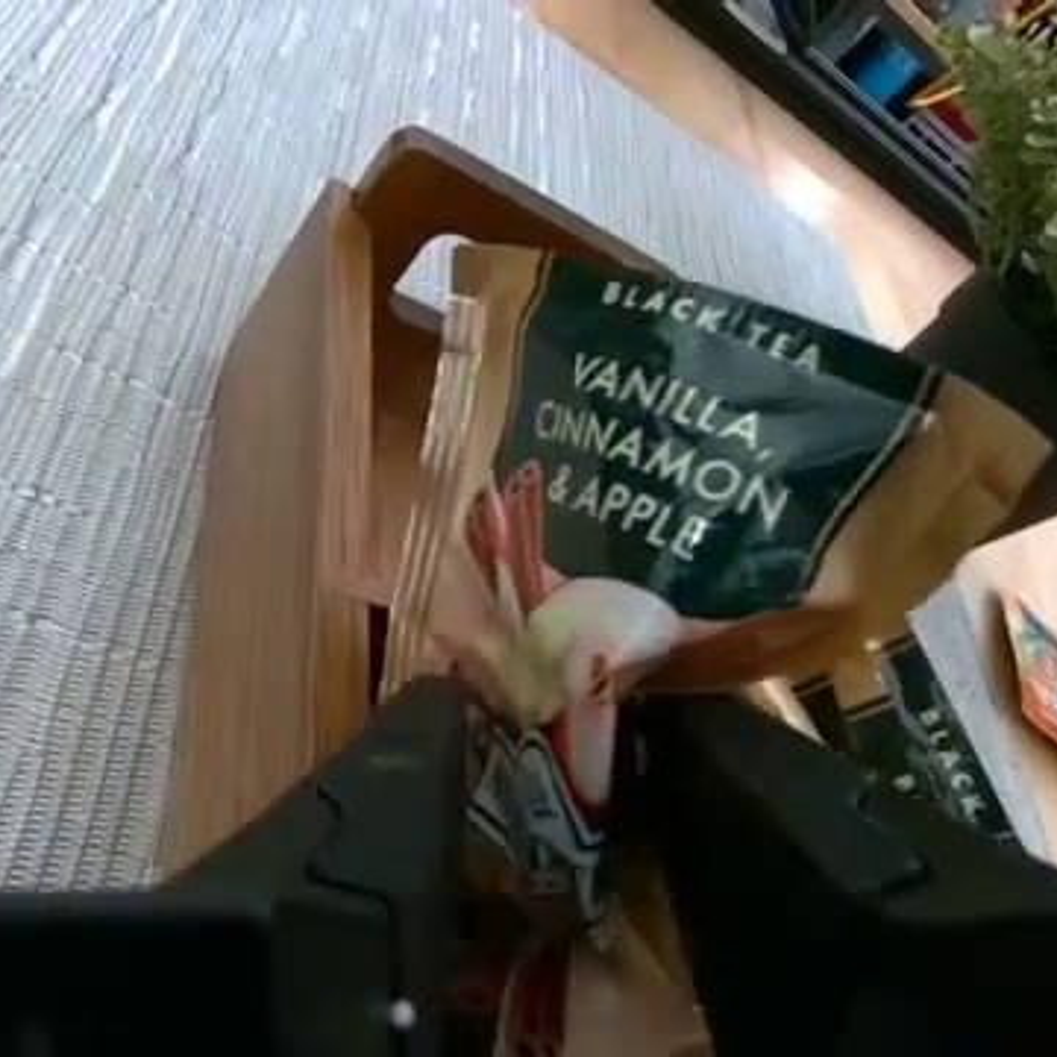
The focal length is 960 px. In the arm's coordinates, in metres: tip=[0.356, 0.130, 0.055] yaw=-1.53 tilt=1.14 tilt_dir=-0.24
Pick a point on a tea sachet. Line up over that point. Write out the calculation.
Tea sachet: at (697, 468)
Where the gripper would land: (554, 695)
Offset right in the image ≈ -0.009 m (measured in the arm's xy plane; from this camera angle, the point appears right of the landing spot)
Offset up in the image ≈ 0.004 m
Image right, in the arm's axes = (cos(yaw), sin(yaw)) = (cos(-1.53), sin(-1.53)) = (0.041, -0.999)
Image up, in the arm's axes = (-sin(yaw), cos(yaw)) = (0.999, 0.041)
Move = offset right × image right + offset up × image up = -0.009 × (0.041, -0.999) + 0.004 × (0.999, 0.041) = (0.004, 0.009) m
New position = tip + move = (0.356, 0.130) + (0.004, 0.009) = (0.360, 0.139) m
Length of the move = √(0.004² + 0.009²) = 0.010 m
Lined up already (within 0.02 m)? 0.010 < 0.02, so yes
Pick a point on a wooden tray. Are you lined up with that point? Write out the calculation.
Wooden tray: at (289, 559)
Where the gripper would land: (554, 695)
Offset right in the image ≈ -0.026 m
Offset up in the image ≈ 0.026 m
Image right, in the arm's axes = (cos(yaw), sin(yaw)) = (cos(-1.53), sin(-1.53)) = (0.041, -0.999)
Image up, in the arm's axes = (-sin(yaw), cos(yaw)) = (0.999, 0.041)
Move = offset right × image right + offset up × image up = -0.026 × (0.041, -0.999) + 0.026 × (0.999, 0.041) = (0.025, 0.027) m
New position = tip + move = (0.356, 0.130) + (0.025, 0.027) = (0.381, 0.157) m
Length of the move = √(0.025² + 0.027²) = 0.037 m
Lined up (within 0.02 m)? 0.037 ≥ 0.02, so no
